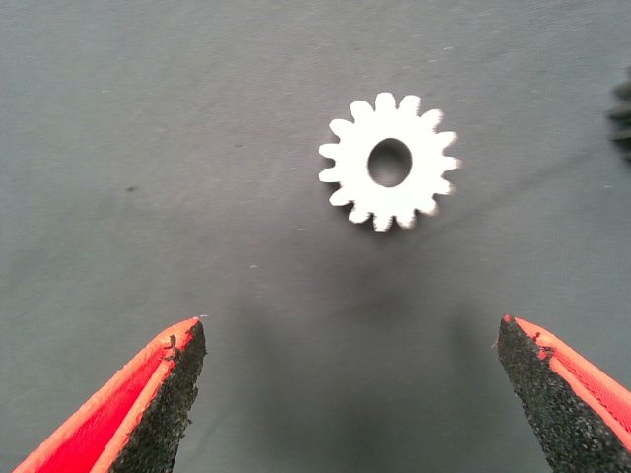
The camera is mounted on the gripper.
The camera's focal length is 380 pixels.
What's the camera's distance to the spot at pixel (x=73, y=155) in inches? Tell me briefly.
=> 5.6 in from the camera.
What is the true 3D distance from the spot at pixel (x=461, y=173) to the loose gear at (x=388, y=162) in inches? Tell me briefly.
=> It's about 1.1 in.
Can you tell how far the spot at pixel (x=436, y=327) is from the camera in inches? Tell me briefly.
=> 5.8 in from the camera.
